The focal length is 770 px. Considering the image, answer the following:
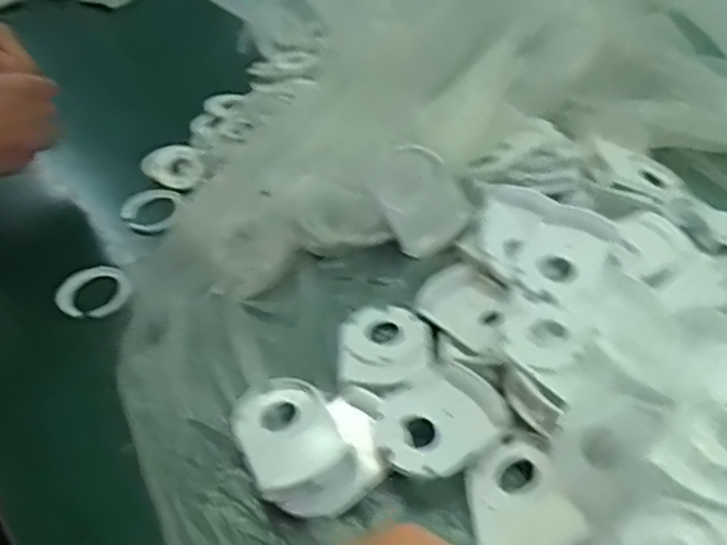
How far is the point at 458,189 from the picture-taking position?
0.585 metres

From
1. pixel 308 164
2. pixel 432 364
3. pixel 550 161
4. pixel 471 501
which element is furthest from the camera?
pixel 550 161

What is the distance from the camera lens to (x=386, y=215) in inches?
23.28

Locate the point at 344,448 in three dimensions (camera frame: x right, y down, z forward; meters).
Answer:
(-0.011, 0.100, 0.440)

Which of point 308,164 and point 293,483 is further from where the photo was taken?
point 308,164

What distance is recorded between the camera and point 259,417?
1.575ft

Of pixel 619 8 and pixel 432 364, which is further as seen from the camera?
pixel 619 8

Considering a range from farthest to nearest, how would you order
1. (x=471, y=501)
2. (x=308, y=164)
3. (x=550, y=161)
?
1. (x=550, y=161)
2. (x=308, y=164)
3. (x=471, y=501)

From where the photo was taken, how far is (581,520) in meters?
0.392

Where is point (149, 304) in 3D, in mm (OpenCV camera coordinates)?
(-154, 23, 556)

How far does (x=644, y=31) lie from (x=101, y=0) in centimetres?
63.4

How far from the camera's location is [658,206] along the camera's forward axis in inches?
22.57

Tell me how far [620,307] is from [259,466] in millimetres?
243

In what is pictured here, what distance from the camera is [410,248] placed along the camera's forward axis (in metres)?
0.592

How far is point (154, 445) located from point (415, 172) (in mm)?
269

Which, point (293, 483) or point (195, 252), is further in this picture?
point (195, 252)

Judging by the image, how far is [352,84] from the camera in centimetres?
64.6

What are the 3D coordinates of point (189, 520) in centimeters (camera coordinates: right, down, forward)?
(-9.9, 14.0, 43.8)

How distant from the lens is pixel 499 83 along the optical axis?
0.625 metres

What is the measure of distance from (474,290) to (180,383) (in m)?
0.211

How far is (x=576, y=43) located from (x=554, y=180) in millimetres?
125

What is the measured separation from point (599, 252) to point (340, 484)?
24.4cm

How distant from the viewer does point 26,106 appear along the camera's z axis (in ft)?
1.842
